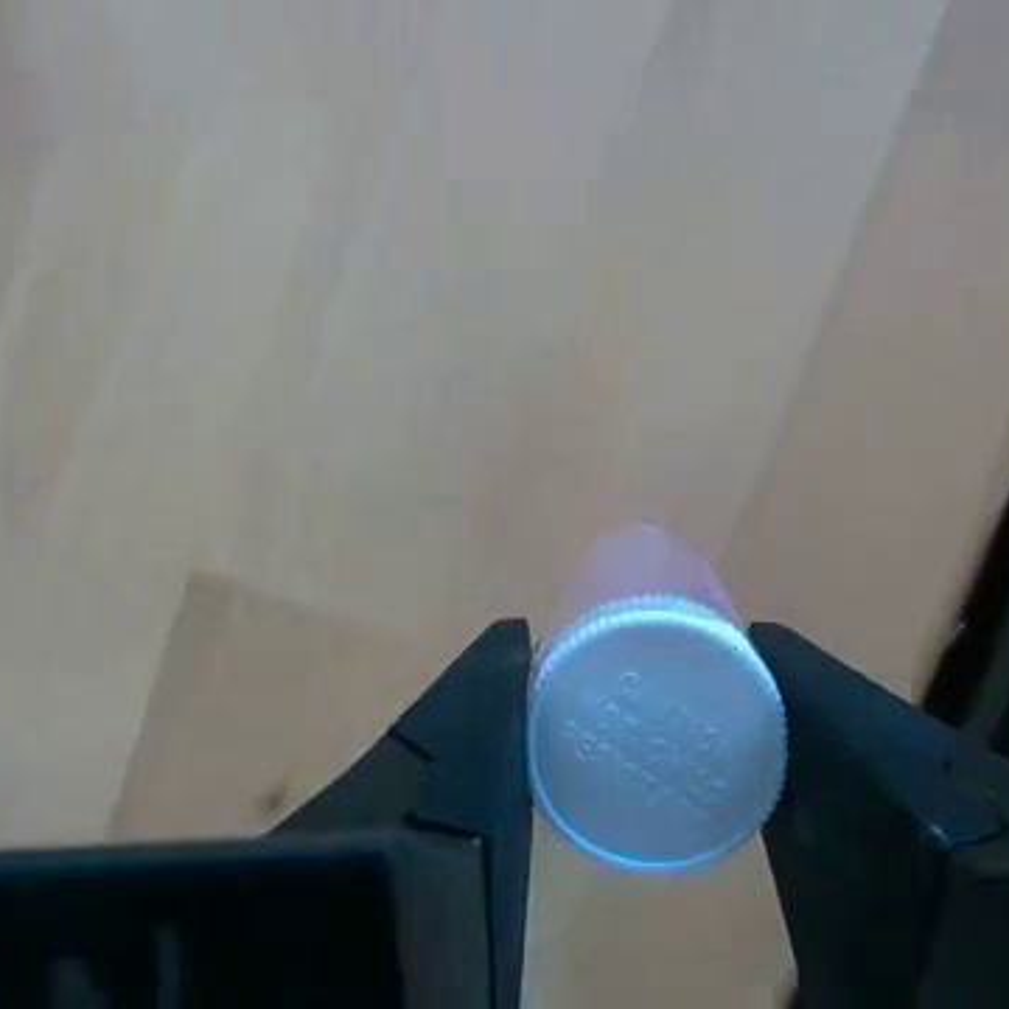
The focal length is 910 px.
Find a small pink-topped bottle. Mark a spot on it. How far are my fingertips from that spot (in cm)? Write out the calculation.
Where the fingertips would meet: pixel (644, 672), depth ≈ 11.0 cm
Small pink-topped bottle: pixel (654, 704), depth ≈ 8.9 cm
Ahead = object depth − fingertip depth = 8.9 − 11.0 = -2.1 cm
Right of the fingertips ≈ -0.1 cm
Down from the fingertips ≈ 0.0 cm
Distance = √(ahead² + right² + down²) = √((-2.1)² + (-0.1)² + 0.0²) = 2.1 cm
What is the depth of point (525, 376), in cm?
17.2
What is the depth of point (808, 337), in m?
0.17
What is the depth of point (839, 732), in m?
0.07
